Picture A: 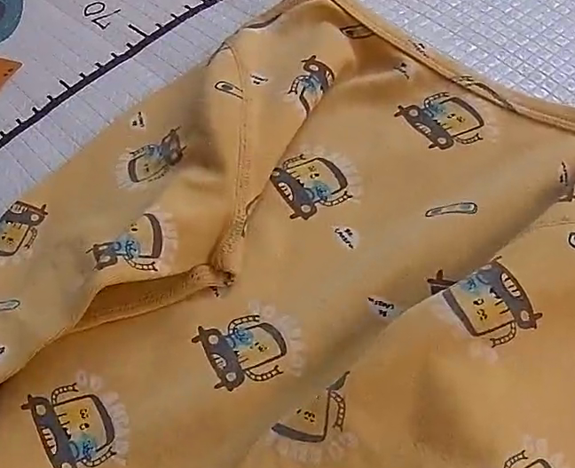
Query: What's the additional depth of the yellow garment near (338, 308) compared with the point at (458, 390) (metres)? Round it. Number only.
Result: 0.04
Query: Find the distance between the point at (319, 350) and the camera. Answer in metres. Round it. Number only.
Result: 0.23
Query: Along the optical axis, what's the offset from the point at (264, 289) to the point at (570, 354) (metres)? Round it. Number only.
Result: -0.04
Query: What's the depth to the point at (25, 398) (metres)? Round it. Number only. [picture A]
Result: 0.22
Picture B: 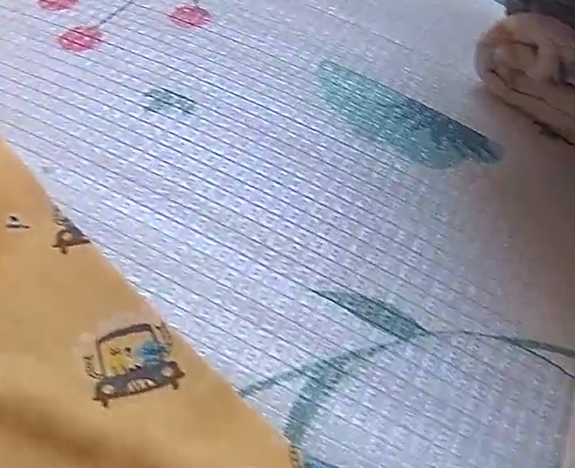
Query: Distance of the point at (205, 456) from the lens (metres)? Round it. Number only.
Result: 0.20
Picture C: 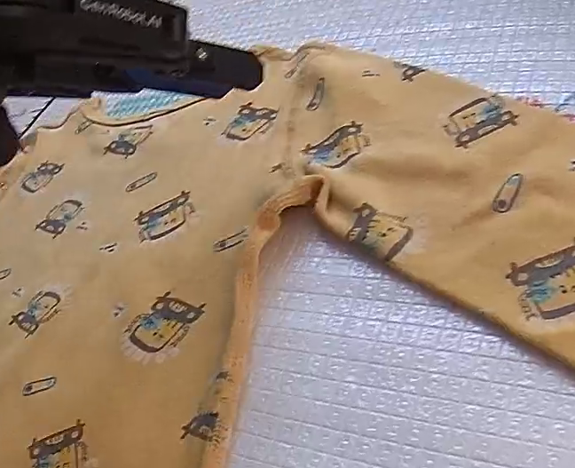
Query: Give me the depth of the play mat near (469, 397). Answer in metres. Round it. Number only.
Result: 0.20
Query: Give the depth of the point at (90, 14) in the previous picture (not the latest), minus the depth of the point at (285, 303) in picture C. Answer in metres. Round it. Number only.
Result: 0.09
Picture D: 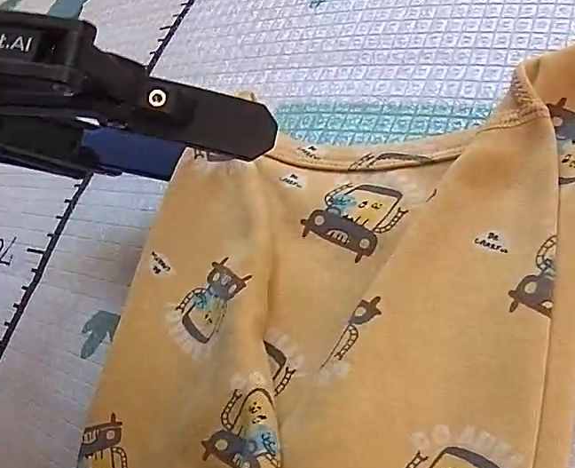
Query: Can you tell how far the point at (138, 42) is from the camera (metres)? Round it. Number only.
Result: 0.39
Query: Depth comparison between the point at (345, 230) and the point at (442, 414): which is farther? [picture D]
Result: point at (345, 230)
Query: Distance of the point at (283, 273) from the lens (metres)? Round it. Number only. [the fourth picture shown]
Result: 0.23
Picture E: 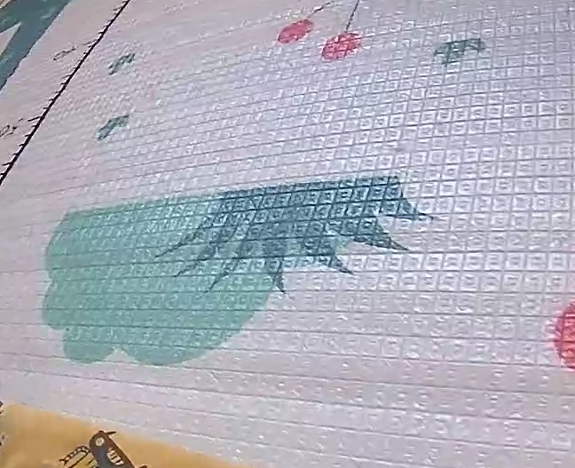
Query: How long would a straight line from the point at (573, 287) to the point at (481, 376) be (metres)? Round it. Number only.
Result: 0.04
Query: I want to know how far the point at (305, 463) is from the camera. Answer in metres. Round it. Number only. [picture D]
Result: 0.17
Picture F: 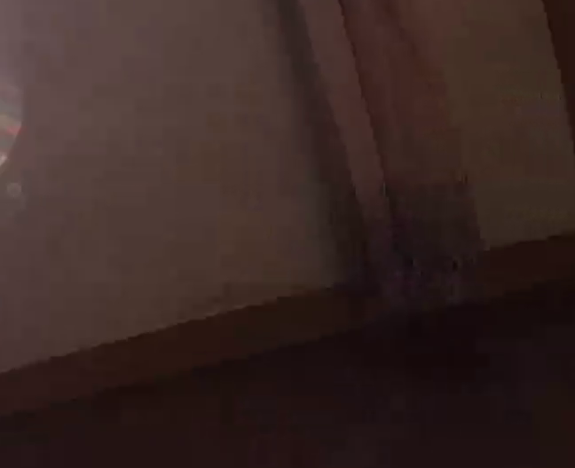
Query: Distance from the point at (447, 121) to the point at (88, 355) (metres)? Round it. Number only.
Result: 0.87
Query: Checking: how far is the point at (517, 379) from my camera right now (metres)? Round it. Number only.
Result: 1.04
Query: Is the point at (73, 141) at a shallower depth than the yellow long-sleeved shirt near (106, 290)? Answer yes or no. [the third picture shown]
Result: No
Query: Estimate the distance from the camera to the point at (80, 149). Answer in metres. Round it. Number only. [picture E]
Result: 0.43
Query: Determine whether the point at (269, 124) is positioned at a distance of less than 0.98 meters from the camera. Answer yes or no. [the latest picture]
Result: No
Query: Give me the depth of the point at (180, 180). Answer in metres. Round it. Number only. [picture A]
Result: 0.25
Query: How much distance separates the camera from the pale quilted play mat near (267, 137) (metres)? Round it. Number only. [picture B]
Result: 0.31
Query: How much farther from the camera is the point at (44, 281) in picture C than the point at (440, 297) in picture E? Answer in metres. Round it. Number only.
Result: 0.13
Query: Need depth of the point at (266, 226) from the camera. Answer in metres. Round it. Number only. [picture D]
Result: 0.24
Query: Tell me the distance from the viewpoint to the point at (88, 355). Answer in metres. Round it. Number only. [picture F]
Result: 1.36
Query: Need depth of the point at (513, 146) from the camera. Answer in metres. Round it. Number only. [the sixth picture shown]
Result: 1.31
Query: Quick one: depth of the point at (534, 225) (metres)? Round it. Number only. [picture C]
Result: 0.24
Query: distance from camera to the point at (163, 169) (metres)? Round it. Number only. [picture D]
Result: 0.27
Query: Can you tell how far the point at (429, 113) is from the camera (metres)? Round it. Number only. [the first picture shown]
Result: 0.29
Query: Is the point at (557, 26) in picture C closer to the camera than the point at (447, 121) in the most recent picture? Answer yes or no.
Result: Yes
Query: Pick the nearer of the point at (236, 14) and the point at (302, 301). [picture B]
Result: point at (302, 301)
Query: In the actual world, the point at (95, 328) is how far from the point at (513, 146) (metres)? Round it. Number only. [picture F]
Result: 0.95
